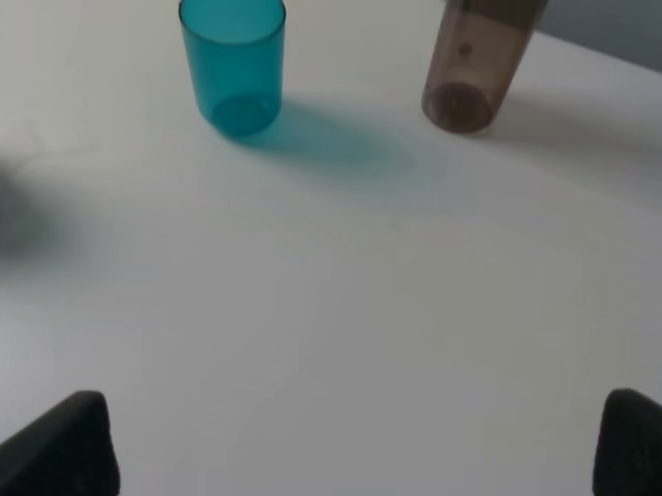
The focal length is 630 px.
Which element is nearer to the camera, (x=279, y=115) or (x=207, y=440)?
(x=207, y=440)

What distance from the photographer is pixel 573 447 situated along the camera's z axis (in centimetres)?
35.7

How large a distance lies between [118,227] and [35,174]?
7.5cm

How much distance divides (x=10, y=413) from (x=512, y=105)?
1.363ft

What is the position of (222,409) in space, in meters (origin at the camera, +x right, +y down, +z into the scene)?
(-0.063, 0.091, 0.358)

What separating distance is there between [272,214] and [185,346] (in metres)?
0.11

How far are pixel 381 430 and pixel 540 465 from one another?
0.291ft

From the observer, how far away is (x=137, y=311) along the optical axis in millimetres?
392

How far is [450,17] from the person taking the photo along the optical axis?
1.377ft

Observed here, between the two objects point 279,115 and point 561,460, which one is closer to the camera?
point 561,460

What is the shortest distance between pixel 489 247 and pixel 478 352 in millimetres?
82

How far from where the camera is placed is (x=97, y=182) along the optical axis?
0.44 meters

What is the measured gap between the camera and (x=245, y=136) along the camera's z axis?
0.47m

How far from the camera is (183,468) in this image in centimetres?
34.1

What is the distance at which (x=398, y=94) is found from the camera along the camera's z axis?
1.673 ft

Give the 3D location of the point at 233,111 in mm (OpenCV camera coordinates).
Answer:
(-72, -99, 452)

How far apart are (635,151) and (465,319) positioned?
0.22 m

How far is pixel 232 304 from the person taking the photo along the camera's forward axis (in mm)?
396

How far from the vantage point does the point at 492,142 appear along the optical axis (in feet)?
1.60

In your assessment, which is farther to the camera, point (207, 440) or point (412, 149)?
point (412, 149)

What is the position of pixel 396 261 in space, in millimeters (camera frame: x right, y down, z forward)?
(42, 8, 421)
